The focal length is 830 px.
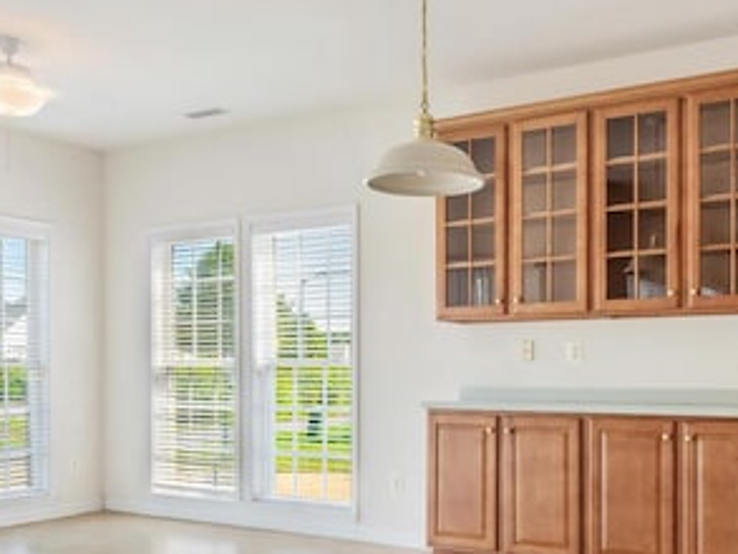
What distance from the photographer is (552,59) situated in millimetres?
4940

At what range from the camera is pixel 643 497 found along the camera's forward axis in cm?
405

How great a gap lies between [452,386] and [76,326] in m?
3.40

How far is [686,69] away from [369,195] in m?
2.19

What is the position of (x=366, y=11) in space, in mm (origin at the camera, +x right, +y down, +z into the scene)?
(5, -1317, 4391)

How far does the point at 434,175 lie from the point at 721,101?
1880 millimetres

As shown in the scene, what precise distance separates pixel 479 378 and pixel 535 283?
0.81 metres

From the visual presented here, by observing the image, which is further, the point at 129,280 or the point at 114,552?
the point at 129,280

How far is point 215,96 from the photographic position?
5.85 meters

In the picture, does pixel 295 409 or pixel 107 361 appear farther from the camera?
pixel 107 361

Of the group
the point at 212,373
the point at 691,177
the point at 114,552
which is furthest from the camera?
the point at 212,373

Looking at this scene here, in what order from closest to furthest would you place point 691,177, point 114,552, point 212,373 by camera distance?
1. point 691,177
2. point 114,552
3. point 212,373

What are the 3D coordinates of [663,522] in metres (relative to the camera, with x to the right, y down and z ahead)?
(1.49, 1.24, 3.97)

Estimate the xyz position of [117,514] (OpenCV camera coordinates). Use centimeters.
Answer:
(-202, 194, 679)

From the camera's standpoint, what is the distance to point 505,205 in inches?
191

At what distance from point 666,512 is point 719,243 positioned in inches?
55.7

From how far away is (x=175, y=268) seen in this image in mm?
6894

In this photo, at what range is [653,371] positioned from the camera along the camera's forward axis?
459 cm

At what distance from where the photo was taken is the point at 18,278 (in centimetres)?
674

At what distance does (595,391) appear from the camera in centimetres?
475

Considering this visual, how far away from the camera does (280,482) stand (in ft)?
20.0

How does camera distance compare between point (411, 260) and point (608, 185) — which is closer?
point (608, 185)

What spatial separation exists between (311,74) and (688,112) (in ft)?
7.46
